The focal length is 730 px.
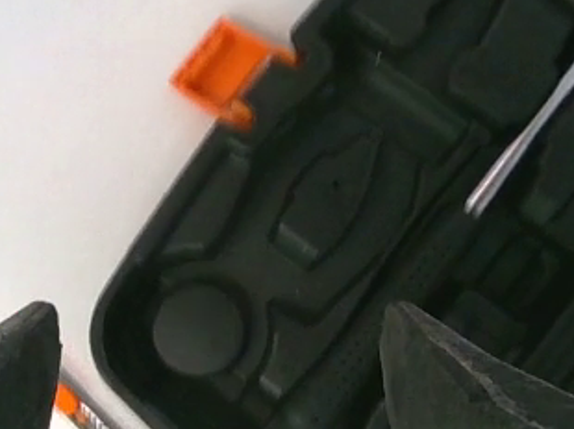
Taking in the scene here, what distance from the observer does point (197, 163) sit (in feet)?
0.892

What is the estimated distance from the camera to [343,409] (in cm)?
26.4

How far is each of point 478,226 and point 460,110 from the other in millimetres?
45

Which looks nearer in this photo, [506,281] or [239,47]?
[506,281]

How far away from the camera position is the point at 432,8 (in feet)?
0.931

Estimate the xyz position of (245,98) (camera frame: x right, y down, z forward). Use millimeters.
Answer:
(-16, -44, 275)

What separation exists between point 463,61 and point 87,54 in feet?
0.512

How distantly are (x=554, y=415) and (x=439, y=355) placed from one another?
0.95 inches

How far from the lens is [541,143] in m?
0.276

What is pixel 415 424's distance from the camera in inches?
4.84

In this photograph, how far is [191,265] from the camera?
27.5 centimetres

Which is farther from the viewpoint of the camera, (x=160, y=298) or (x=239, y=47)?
(x=239, y=47)

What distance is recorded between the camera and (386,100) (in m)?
0.283

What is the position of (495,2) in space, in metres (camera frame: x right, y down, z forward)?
(0.079, -0.081, 0.286)

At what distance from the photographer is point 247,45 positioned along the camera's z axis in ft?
0.988

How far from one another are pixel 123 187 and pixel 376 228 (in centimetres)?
10.6

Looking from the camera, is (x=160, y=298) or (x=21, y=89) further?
(x=21, y=89)

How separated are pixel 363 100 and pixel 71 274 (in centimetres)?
13.8

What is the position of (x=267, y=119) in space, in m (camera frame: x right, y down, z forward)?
(-0.008, -0.036, 0.274)

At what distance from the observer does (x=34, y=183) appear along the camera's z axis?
11.86 inches

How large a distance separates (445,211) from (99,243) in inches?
5.49
